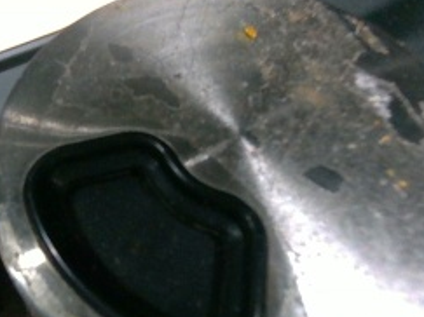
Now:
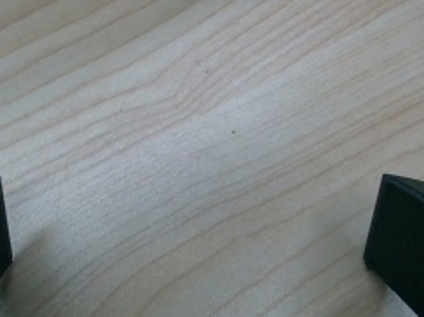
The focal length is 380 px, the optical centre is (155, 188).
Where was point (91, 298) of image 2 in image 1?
out of view
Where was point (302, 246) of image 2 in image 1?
out of view
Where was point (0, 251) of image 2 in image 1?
on the gripper
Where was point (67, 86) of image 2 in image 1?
out of view
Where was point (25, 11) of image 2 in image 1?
out of view
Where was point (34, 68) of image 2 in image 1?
out of view
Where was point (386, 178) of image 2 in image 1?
out of view
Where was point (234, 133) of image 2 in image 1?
out of view
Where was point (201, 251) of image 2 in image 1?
out of view
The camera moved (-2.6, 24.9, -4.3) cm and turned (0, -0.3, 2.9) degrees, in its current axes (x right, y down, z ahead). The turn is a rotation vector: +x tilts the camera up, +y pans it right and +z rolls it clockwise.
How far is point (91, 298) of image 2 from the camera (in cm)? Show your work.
Same point in image 1: out of view, so can't triangulate
Depth ≈ 4.9 cm
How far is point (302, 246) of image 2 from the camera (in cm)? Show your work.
Same point in image 1: out of view, so can't triangulate
Depth ≈ 5.2 cm
